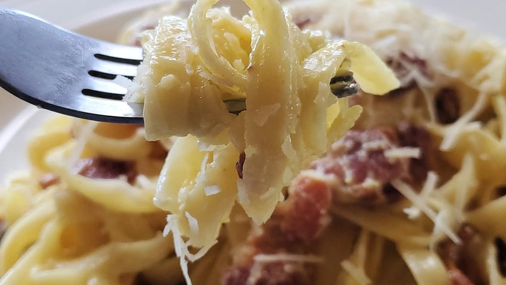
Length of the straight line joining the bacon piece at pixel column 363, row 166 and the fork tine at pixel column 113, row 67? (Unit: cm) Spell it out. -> six centimetres
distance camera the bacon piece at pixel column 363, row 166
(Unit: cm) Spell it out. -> seventeen centimetres
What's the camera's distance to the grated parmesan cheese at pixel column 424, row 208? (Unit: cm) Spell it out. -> seventeen centimetres
